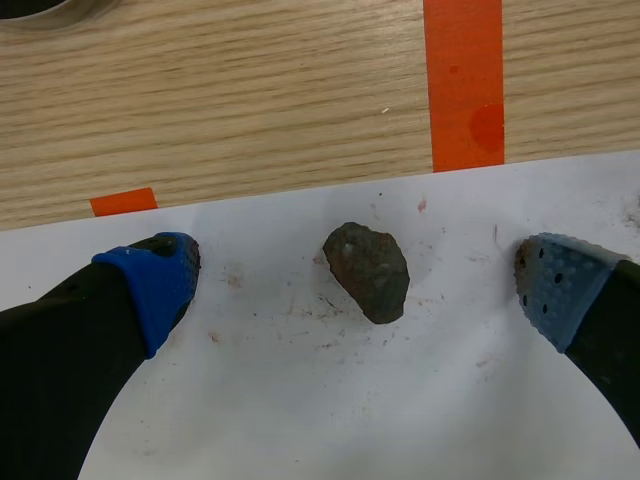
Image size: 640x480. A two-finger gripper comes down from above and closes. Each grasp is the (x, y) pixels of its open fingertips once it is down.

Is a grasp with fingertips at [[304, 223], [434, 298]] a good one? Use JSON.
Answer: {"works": true}

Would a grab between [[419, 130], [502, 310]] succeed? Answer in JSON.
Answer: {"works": false, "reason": "misses"}

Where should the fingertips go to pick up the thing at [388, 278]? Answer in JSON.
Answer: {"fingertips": [[316, 308], [431, 222]]}

